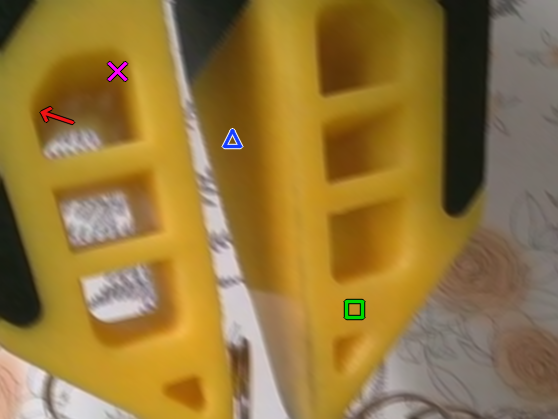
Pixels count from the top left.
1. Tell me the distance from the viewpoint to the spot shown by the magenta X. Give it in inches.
2.8 inches.
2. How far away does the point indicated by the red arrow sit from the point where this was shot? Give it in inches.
2.9 inches.
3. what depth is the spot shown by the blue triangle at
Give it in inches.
4.1 inches.
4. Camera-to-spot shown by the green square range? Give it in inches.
3.5 inches.
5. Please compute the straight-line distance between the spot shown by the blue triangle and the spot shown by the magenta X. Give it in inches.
1.3 inches.
